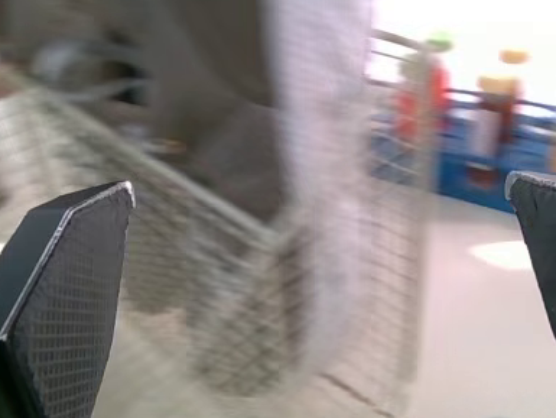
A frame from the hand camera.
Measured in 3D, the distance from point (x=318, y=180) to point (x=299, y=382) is 10.0 cm.
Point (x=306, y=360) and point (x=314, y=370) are 0.9 cm apart.
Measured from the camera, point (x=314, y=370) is 25.3 cm away.
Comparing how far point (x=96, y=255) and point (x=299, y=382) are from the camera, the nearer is point (x=96, y=255).
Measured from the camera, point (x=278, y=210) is 20.4 cm away.
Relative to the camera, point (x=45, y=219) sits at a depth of 7.8 cm.
